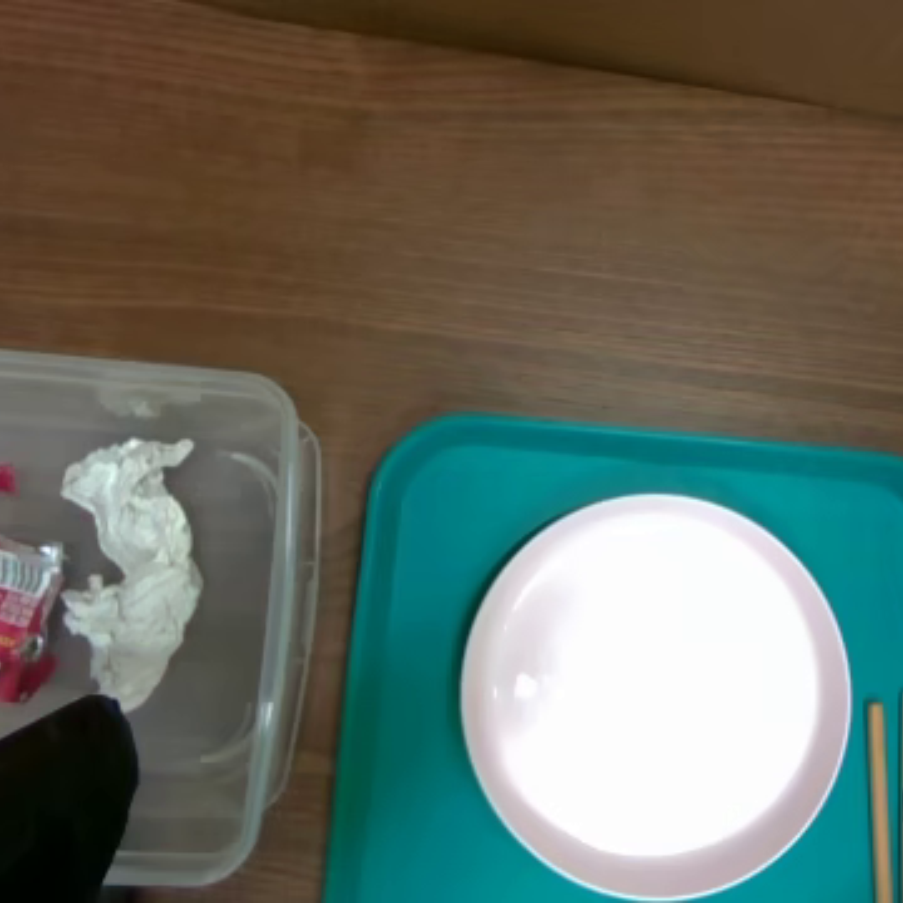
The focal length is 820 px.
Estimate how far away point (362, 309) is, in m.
0.425
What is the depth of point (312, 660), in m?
0.396
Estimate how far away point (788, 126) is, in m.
0.458
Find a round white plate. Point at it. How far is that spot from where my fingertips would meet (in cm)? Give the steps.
Where the fingertips would meet: at (515, 741), depth ≈ 9.5 cm
Round white plate: at (653, 675), depth ≈ 40.1 cm
Forward = object depth - fingertip depth = 40.1 - 9.5 = 30.6 cm
Right of the fingertips ≈ 6.5 cm
Down from the fingertips ≈ 7.6 cm
Straight-line distance = √(forward² + right² + down²) = √(30.6² + 6.5² + 7.6²) = 32.2 cm
